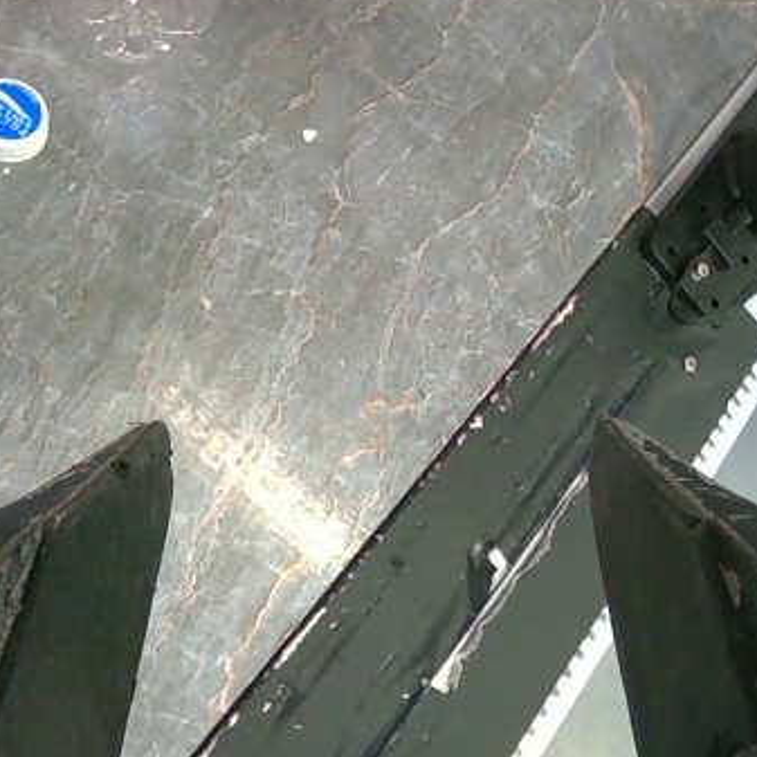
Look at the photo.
Horizontal alignment with the black base rail seen at (515, 466) requires moving which way, left or right? Tell me briefly. Answer: Right.
how far away is the black base rail seen at (515, 466) from the camera in this shot
Tell me briefly. Answer: Approximately 0.430 metres.
